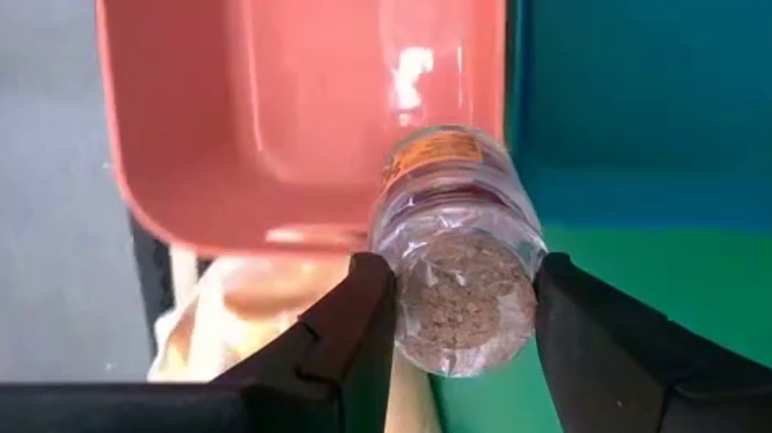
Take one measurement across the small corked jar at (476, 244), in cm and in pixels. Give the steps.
True span: about 3.0 cm
Edges: (391, 268), (539, 228)
Apparent span = sqrt((539 - 391)^2 + (268 - 228)^2) = 153 px
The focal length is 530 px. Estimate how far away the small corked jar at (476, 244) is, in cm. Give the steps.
Distance from the camera = focal length * true span / apparent span = 530 * 3.0 / 153 = 10.4 cm
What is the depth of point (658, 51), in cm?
22.9
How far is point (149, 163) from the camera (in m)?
0.200
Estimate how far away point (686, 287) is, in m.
0.250
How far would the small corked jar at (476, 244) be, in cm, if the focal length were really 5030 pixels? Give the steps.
Distance from the camera = focal length * true span / apparent span = 5030 * 3.0 / 153 = 98.6 cm
